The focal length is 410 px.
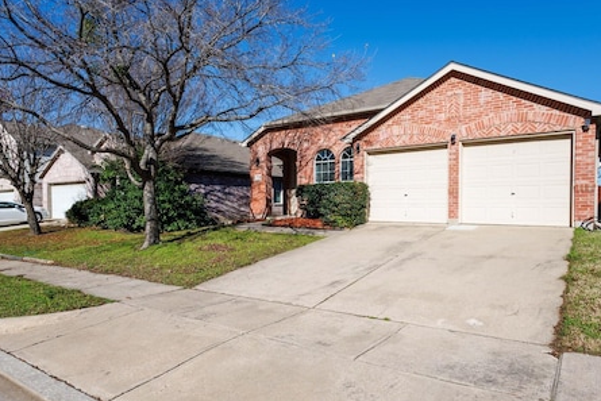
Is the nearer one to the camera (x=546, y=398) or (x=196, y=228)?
(x=546, y=398)

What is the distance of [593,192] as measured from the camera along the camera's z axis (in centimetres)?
1054

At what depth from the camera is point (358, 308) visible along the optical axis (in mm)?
5952

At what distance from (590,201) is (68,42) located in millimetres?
13120

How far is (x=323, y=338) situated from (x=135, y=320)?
2728mm

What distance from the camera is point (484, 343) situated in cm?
450

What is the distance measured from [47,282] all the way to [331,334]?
21.8 ft

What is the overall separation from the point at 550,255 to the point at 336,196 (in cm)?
671

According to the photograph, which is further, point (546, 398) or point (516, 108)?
point (516, 108)

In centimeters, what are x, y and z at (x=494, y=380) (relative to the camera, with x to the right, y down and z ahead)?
(177, 163, 365)

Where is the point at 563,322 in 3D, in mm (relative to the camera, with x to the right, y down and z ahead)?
(3209, 1486, 4924)

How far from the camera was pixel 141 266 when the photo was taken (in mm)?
9701

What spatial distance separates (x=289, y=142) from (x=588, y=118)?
10.8m

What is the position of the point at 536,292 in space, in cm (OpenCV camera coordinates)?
(351, 137, 602)

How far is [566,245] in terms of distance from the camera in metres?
8.72

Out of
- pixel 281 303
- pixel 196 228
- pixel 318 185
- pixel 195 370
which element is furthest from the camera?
pixel 196 228

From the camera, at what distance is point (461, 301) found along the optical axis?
19.3 ft

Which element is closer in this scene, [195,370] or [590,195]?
[195,370]

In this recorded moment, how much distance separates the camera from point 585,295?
18.5ft

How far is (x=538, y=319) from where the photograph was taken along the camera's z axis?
5092mm

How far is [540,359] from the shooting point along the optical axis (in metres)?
4.05

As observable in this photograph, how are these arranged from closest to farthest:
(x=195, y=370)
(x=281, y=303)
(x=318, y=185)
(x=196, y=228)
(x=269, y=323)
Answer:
(x=195, y=370)
(x=269, y=323)
(x=281, y=303)
(x=318, y=185)
(x=196, y=228)

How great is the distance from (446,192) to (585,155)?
12.0 ft
